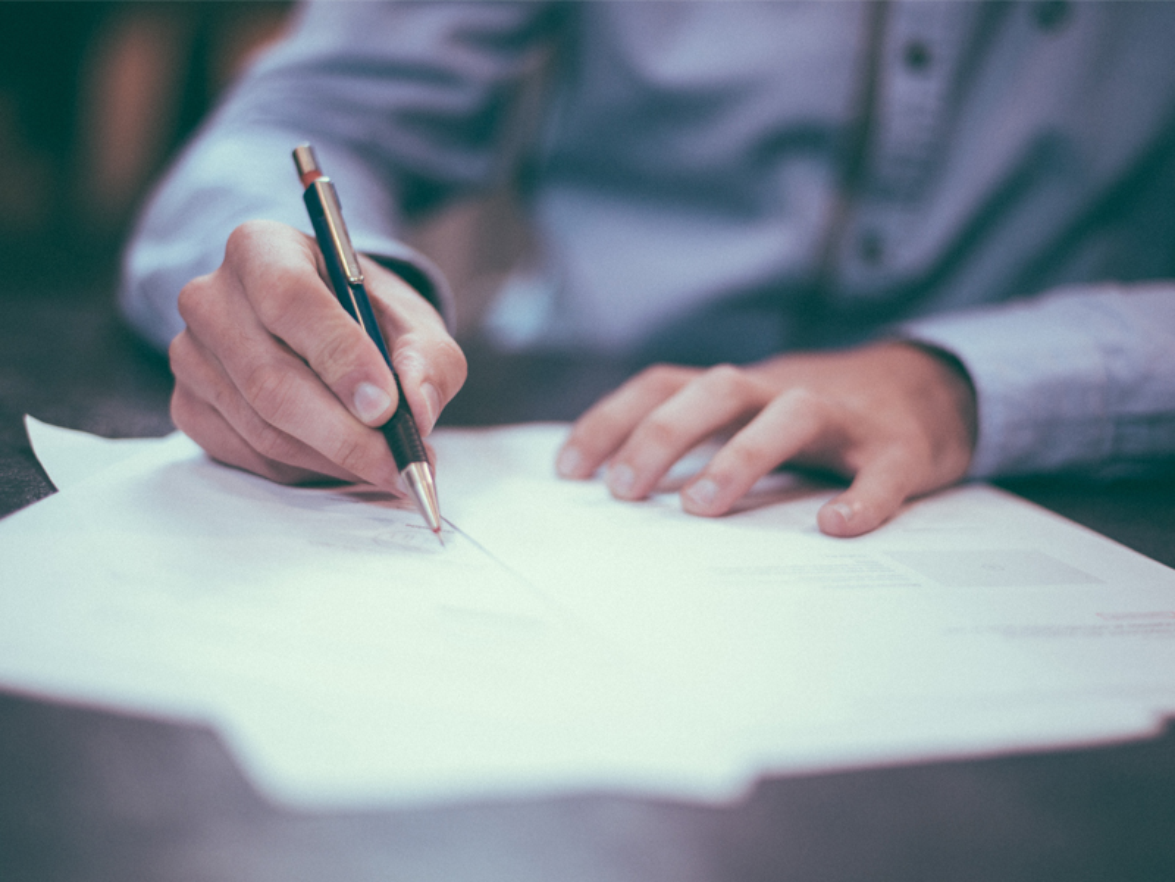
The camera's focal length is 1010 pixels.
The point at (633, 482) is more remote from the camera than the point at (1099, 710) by 4.4 in.
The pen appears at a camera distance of 12.5 in.
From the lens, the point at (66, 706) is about 8.3 in away.
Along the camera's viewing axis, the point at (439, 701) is 8.7 in out.
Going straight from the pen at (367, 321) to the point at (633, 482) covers 4.1 in.
